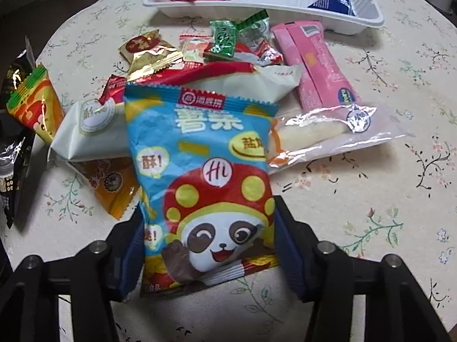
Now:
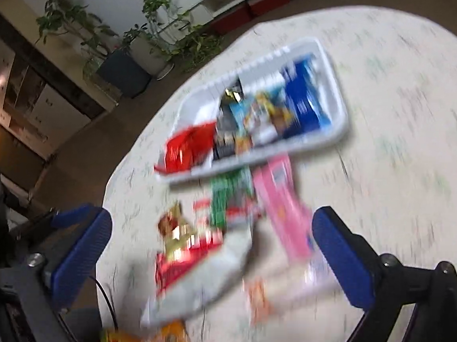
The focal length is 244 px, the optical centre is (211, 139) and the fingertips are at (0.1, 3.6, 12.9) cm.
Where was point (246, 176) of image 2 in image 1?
[264, 23]
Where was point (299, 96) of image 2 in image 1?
out of view
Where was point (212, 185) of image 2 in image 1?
[214, 24]
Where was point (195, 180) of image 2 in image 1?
[189, 17]
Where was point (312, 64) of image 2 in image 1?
out of view
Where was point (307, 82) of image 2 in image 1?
out of view
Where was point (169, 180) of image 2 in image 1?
[160, 6]
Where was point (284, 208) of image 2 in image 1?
[316, 55]
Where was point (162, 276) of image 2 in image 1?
[112, 96]
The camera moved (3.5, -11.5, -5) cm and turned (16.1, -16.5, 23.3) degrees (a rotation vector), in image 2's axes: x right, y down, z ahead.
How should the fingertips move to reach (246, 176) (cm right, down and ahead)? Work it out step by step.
Same point in image 1: (264, 23)
Lens distortion: too large to triangulate
Depth ≈ 26.6 cm
Right of the camera = (x − centre x) × depth ÷ focal length = (246 − 211) × 26.6 ÷ 244 = 3.8 cm
Down from the camera = (y − centre y) × depth ÷ focal length = (176 − 139) × 26.6 ÷ 244 = 4.0 cm
From the fingertips = (right, down, depth) − fingertips = (3.8, 4.0, 26.6) − (0.1, 3.6, 12.9) = (3.7, 0.4, 13.7) cm
Between the fingers? no
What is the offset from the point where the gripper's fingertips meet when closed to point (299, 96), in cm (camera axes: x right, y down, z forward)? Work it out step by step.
Same point in image 1: out of view, so can't triangulate
Depth ≈ 26.6 cm
Right of the camera ≈ 10.2 cm
Down from the camera ≈ -5.0 cm
From the fingertips = (right, down, depth) − fingertips = (10.2, -5.0, 26.6) − (0.1, 3.6, 12.9) = (10.1, -8.6, 13.7) cm
Between the fingers? no
